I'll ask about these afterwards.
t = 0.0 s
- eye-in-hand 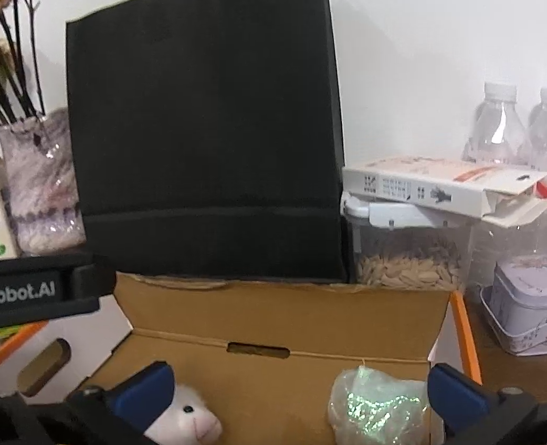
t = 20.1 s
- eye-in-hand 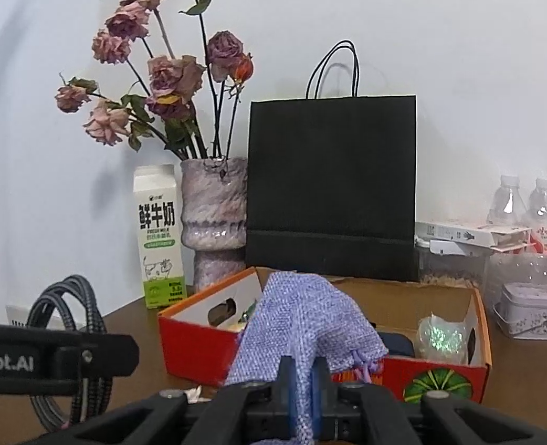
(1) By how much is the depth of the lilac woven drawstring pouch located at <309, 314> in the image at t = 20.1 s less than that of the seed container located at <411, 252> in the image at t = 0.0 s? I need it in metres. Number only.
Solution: 0.147
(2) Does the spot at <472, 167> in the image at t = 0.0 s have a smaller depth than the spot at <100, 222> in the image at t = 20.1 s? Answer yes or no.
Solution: yes
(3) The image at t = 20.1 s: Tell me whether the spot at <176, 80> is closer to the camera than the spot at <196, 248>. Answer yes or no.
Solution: yes
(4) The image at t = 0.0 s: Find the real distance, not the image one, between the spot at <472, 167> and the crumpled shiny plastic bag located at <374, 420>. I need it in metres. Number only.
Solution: 0.216
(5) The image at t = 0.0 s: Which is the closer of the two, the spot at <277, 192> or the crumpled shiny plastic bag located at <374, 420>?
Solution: crumpled shiny plastic bag located at <374, 420>
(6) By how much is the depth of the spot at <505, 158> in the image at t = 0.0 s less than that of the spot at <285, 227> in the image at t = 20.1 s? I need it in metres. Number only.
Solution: 0.259
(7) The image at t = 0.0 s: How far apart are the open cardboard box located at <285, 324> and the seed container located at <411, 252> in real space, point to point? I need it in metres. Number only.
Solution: 0.122
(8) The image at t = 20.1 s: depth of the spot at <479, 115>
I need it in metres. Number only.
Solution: 0.558
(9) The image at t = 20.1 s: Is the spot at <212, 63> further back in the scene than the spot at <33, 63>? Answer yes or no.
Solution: no
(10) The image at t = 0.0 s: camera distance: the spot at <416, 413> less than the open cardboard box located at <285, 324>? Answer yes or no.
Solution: yes
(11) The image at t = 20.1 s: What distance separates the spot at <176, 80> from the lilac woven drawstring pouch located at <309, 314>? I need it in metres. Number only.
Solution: 0.449
